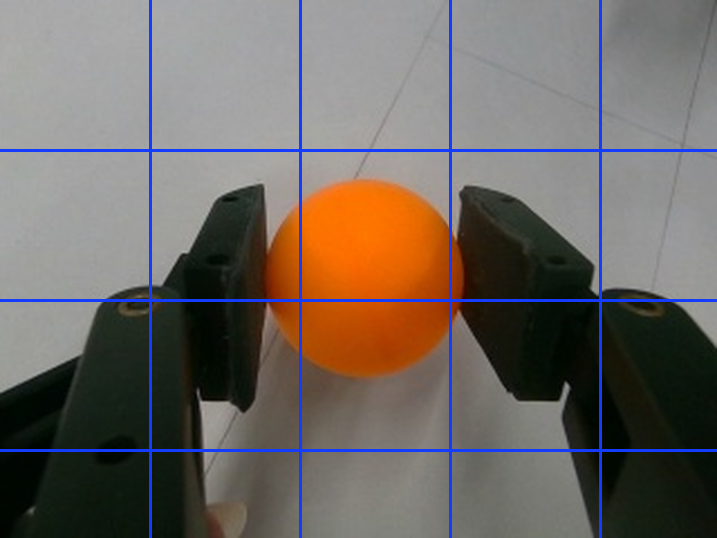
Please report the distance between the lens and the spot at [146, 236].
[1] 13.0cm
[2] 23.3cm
1
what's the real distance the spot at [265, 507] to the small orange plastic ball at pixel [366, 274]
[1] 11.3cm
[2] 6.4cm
2
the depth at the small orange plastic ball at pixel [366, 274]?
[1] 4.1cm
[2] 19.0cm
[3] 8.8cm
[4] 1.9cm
3
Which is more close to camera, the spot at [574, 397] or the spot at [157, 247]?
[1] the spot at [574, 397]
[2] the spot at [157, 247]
1
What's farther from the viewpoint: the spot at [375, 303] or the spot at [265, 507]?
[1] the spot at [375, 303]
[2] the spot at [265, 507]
2
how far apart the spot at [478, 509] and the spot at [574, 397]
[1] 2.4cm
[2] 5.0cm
2
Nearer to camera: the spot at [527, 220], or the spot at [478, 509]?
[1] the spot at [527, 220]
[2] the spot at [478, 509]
1
